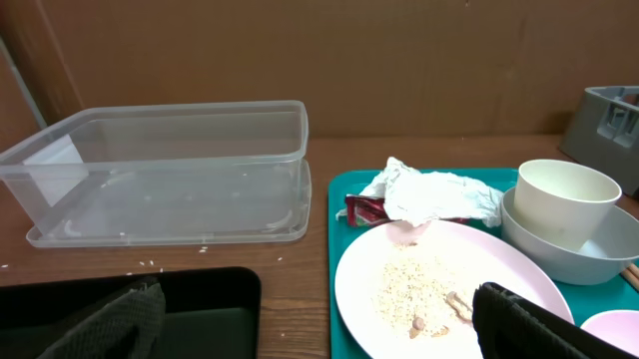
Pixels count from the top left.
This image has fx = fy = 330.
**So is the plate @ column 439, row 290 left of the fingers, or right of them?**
right

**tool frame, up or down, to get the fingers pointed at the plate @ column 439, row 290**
down

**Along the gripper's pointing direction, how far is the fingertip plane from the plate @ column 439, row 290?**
14.5 cm

